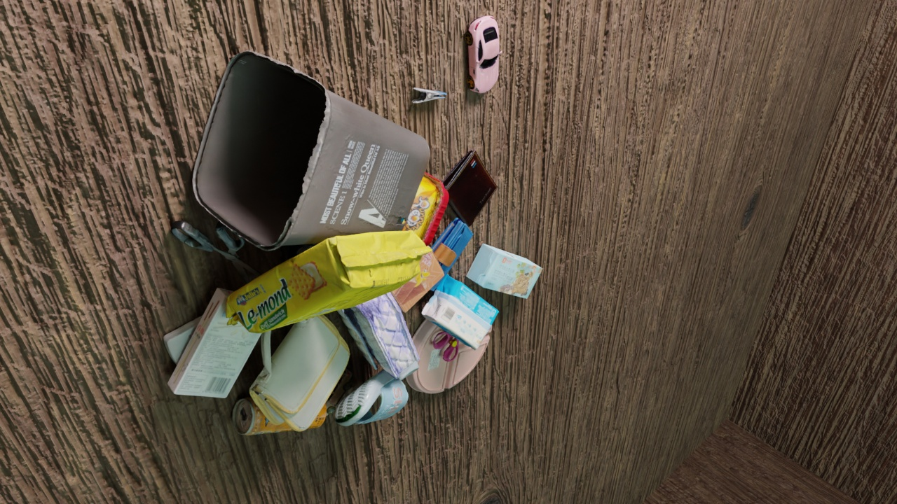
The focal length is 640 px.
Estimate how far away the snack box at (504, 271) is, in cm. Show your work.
Edge pixels: (473, 261), (536, 282)
Actual size ~ 13.4 cm
Size in the image = sqrt((536 - 473)**2 + (282 - 261)**2) = 66 px
Depth = focal length * actual size / size in the image = 640 * 13.4 / 66 = 129.9 cm
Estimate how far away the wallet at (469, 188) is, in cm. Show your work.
Edge pixels: (485, 166), (452, 210)
Actual size ~ 9.7 cm
Size in the image = sqrt((485 - 452)**2 + (210 - 166)**2) = 55 px
Depth = focal length * actual size / size in the image = 640 * 9.7 / 55 = 112.9 cm
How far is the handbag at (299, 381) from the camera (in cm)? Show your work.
Edge pixels: (300, 321), (300, 431)
Actual size ~ 16.7 cm
Size in the image = 431 - 321 = 110 px
Depth = focal length * actual size / size in the image = 640 * 16.7 / 110 = 97.2 cm
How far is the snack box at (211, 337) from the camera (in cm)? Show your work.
Edge pixels: (230, 291), (175, 393)
Actual size ~ 16.1 cm
Size in the image = sqrt((230 - 175)**2 + (393 - 291)**2) = 116 px
Depth = focal length * actual size / size in the image = 640 * 16.1 / 116 = 88.8 cm
